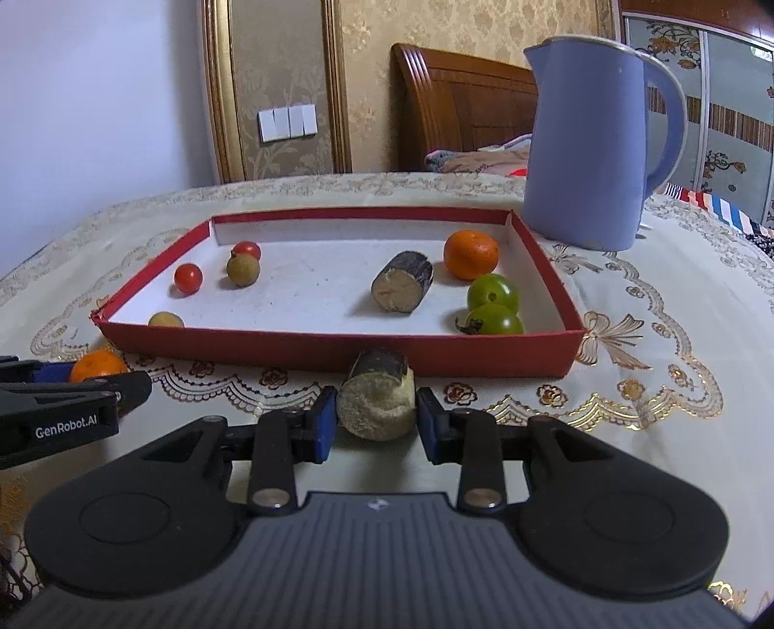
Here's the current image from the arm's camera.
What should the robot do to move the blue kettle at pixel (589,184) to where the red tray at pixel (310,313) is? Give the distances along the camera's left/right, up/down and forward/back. Left 269 mm / down 131 mm / back 56 mm.
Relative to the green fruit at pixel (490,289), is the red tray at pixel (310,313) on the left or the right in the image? Left.
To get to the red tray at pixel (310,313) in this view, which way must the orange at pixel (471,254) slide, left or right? Left.
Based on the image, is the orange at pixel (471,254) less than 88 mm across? Yes.
